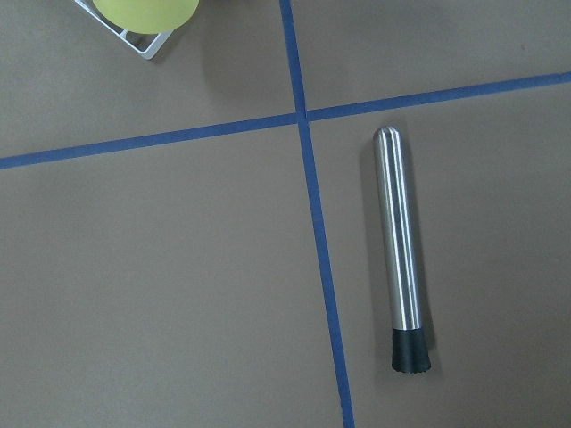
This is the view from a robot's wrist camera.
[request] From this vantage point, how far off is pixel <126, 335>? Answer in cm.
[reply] about 38 centimetres
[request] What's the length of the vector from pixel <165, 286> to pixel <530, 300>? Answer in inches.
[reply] about 13 inches
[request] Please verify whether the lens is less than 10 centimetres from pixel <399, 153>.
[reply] no
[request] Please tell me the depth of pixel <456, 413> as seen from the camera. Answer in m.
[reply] about 0.37 metres
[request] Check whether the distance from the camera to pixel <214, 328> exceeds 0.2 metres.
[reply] yes
